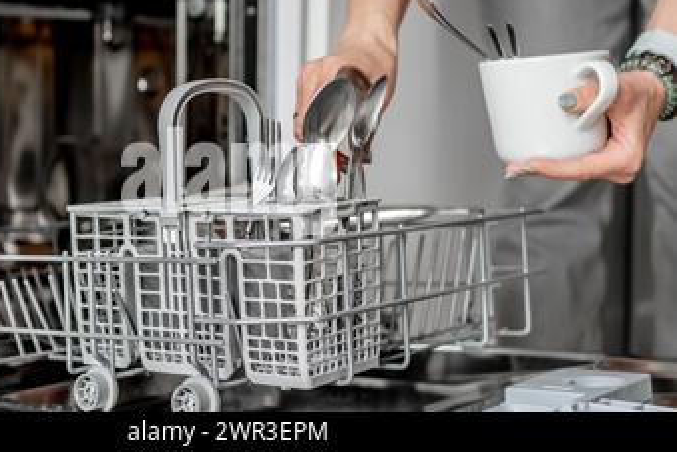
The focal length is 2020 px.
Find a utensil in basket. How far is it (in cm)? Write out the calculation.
Pixel: (365, 134)
Opposite edges: (351, 198), (379, 78)
Apparent span = sqrt((379 - 351)^2 + (198 - 78)^2) = 123 px
True span: about 10.6 cm
Distance = focal length * true span / apparent span = 2020 * 10.6 / 123 = 174.1 cm
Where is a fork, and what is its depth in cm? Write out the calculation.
Pixel: (265, 162)
Opposite edges: (257, 204), (271, 120)
Apparent span = sqrt((271 - 257)^2 + (204 - 120)^2) = 85 px
True span: about 7.0 cm
Distance = focal length * true span / apparent span = 2020 * 7.0 / 85 = 166.4 cm
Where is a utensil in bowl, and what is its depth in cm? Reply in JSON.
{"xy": [445, 22], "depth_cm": 180.7}
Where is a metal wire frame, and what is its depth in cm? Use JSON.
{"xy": [395, 295], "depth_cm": 190.4}
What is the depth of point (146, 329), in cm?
165.5
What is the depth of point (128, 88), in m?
2.661
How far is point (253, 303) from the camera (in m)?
1.606
